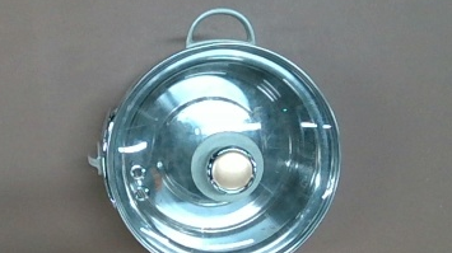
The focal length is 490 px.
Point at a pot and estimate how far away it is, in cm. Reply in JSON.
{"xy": [218, 160], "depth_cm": 46.6}
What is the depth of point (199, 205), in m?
0.599
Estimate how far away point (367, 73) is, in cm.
62.1
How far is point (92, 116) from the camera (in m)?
0.625
